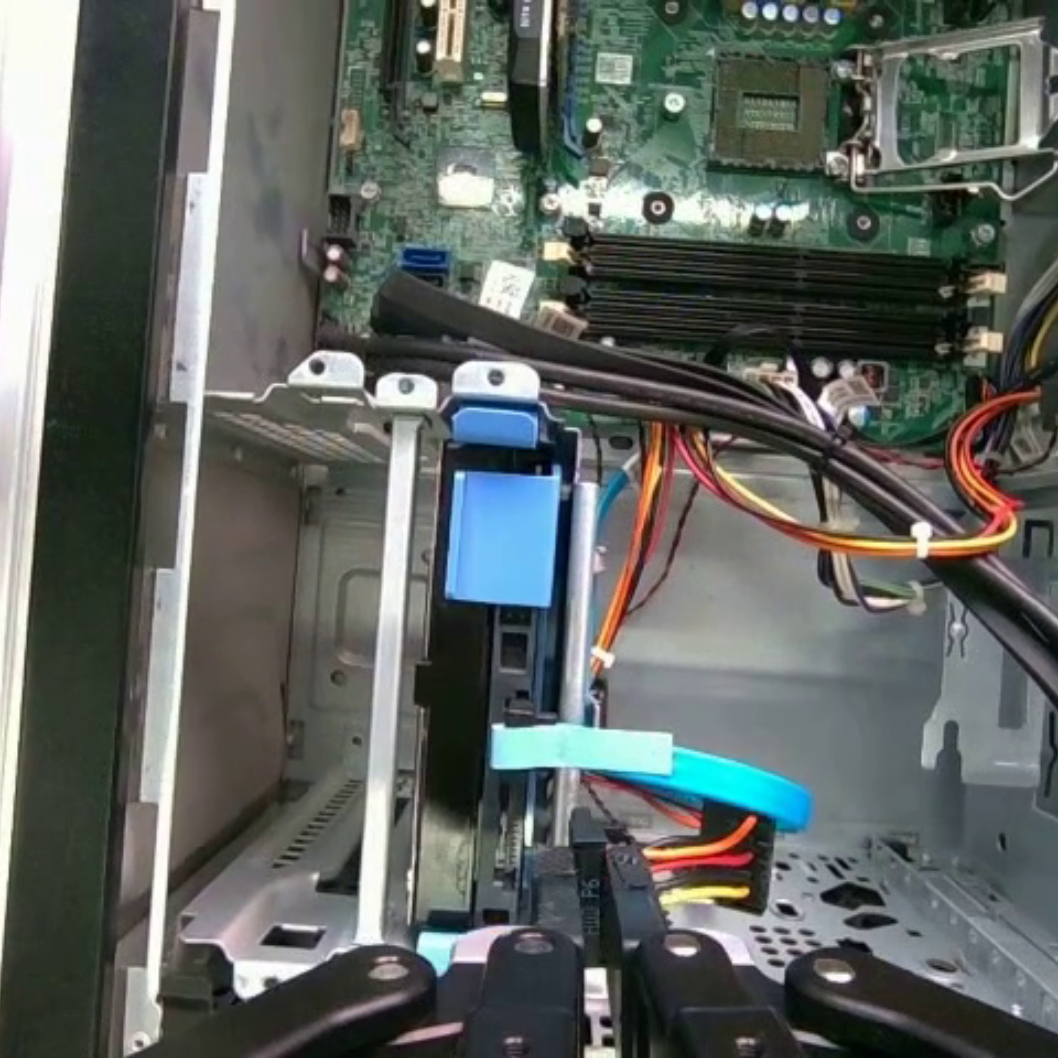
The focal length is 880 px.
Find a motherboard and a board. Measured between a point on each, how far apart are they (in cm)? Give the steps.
Motherboard: at (609, 170), depth ≈ 31.8 cm
Board: at (629, 60), depth ≈ 32.0 cm
Gap across the image ≈ 4.3 cm
Depth gap = 32.0 - 31.8 = 0.2 cm
Total distance = √(gap across the image² + depth gap²) = √(4.3² + 0.2²) = 4.3 cm
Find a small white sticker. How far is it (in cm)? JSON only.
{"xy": [505, 281], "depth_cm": 24.9}
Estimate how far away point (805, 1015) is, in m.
0.106
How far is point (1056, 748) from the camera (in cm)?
31.6
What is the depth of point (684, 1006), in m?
0.096
